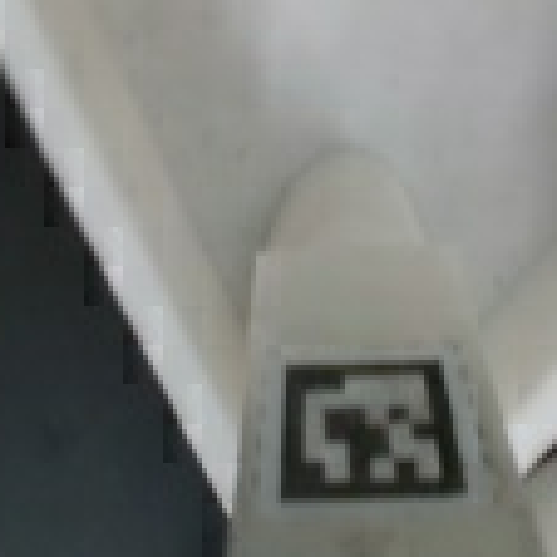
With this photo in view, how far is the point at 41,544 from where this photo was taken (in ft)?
0.548

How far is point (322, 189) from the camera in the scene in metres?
0.142

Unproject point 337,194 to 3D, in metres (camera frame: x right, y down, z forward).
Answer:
(0.011, -0.009, 0.140)

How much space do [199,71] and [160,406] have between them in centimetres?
4.1

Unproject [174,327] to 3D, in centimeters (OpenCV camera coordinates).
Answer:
(-1.7, 0.5, 12.7)

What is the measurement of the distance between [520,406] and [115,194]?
0.071m

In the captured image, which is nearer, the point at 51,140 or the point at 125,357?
the point at 51,140

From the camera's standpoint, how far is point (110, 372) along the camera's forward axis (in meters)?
0.159

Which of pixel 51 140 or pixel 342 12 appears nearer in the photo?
pixel 51 140

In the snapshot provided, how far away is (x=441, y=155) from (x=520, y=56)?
0.69 inches

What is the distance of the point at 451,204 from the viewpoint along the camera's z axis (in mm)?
148

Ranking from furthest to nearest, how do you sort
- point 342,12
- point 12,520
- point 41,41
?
point 12,520, point 342,12, point 41,41

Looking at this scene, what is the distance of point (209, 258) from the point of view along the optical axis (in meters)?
0.151

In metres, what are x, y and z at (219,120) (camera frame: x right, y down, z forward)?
(-0.011, -0.016, 0.146)

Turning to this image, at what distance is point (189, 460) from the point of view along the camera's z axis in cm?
16.3

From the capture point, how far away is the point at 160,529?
0.166 m

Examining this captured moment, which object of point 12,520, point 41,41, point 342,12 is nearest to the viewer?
point 41,41

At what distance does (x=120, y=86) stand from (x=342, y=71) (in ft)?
0.132

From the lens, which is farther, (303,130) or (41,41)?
(303,130)

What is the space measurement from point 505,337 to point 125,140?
7.2 centimetres

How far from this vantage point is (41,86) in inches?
4.73

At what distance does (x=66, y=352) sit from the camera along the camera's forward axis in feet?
0.520

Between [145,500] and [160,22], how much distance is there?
0.187 feet
